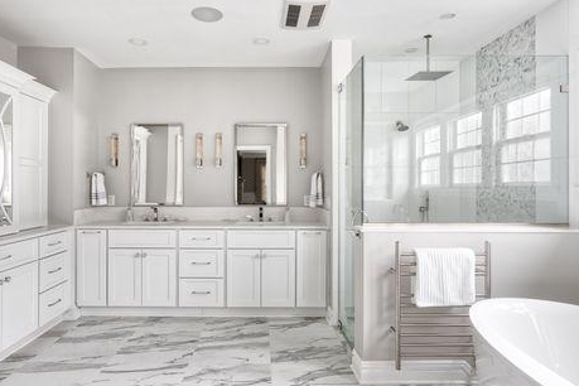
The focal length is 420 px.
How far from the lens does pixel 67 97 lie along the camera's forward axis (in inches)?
153

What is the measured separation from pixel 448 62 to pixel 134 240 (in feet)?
10.1

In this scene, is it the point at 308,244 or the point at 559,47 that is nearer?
the point at 559,47

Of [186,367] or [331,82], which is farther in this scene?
[331,82]

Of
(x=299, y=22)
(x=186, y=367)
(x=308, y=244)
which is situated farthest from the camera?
(x=308, y=244)

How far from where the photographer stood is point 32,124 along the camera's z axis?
3524 millimetres

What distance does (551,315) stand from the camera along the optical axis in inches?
89.6

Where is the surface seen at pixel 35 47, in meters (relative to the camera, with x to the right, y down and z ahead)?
(-2.42, -1.39, 3.86)

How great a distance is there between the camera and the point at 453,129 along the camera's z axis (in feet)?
10.3

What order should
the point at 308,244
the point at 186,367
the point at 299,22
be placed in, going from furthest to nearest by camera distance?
the point at 308,244 → the point at 299,22 → the point at 186,367

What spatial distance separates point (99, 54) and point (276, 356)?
3.33 metres

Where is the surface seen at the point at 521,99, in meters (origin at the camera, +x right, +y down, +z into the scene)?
(1.62, -0.66, 3.07)

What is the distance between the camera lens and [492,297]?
2.83m

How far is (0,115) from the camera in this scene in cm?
305

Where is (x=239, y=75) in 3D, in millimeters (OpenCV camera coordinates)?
(-556, -1281, 4545)

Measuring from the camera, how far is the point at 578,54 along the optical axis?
2919 mm

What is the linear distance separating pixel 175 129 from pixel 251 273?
5.92 ft

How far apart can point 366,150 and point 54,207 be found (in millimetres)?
2964

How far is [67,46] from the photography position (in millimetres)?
3848

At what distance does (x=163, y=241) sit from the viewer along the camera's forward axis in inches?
153

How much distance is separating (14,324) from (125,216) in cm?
177

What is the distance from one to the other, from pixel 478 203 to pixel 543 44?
1.34 meters
